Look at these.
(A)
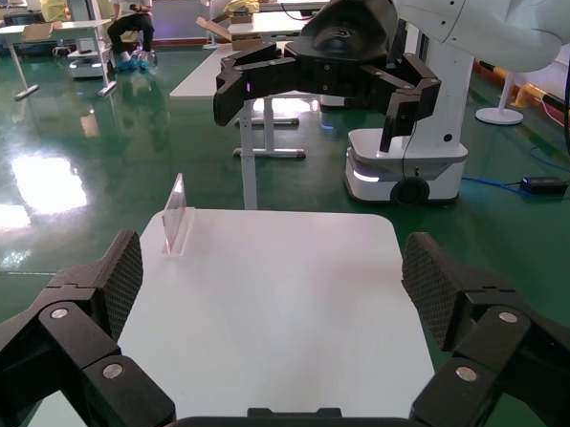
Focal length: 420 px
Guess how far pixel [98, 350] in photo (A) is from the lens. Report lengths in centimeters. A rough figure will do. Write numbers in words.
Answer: nine centimetres
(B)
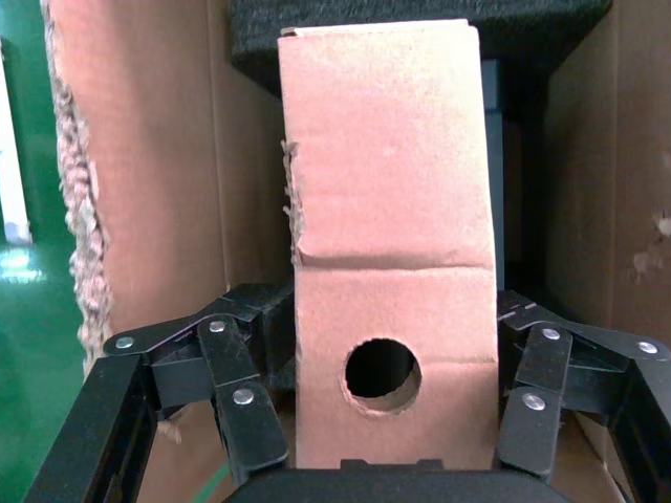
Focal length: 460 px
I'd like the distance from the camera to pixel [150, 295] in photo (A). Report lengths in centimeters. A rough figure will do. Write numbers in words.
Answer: sixty-six centimetres
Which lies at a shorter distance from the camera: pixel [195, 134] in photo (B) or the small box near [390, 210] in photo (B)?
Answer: the small box near [390, 210] in photo (B)
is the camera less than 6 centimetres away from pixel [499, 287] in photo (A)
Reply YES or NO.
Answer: NO
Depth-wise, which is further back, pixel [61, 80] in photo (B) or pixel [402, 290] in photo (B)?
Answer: pixel [61, 80] in photo (B)
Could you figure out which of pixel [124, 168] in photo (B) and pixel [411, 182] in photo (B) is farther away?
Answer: pixel [124, 168] in photo (B)
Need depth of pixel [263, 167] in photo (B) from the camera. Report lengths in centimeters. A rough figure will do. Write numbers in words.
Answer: thirty-nine centimetres
